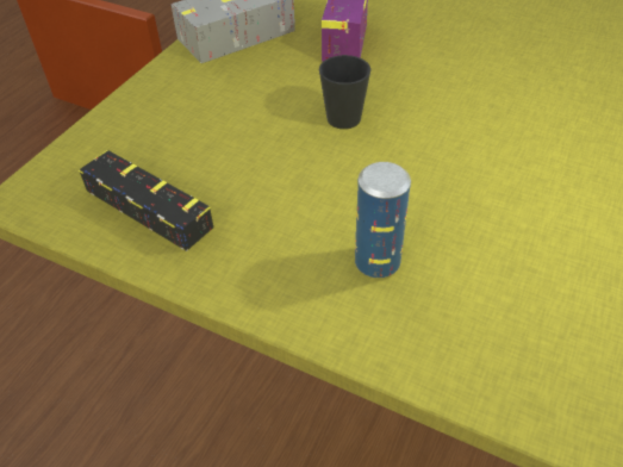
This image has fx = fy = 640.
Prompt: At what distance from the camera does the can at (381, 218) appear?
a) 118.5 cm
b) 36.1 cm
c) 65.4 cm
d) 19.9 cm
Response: c)

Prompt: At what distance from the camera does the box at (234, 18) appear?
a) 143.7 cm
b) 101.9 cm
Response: b)

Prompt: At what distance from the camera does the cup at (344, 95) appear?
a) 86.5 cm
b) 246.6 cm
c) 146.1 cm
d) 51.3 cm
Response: a)

